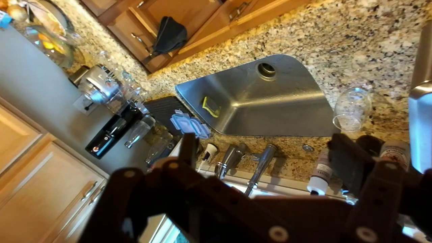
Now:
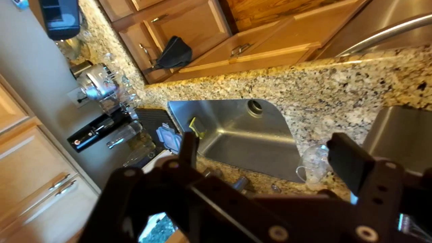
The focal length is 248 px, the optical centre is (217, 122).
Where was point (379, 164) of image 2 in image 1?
on the gripper
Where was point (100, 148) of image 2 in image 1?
[119, 150]
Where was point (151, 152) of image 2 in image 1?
[169, 143]
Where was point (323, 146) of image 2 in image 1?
[356, 89]
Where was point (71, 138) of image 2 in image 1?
[88, 146]
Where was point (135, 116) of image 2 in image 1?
[146, 111]
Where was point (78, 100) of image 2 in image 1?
[85, 108]
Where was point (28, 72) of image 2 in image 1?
[29, 91]
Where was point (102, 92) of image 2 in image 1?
[107, 93]
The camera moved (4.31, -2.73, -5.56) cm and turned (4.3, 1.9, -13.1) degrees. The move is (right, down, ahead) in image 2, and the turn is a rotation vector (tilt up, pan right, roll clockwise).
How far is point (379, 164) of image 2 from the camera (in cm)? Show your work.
Same point in image 1: it moves with the camera, so can't triangulate
Depth by eye ≈ 11.8 cm
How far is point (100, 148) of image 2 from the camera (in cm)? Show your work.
Same point in image 1: (119, 150)
Lens distortion: small
Corrected for the turn = (119, 150) rotated by (-4.3, -1.9, 13.1) degrees = (103, 145)
Shift in x = 103 - 100 = 3 px, too small to triangulate
Depth by eye ≈ 171.4 cm
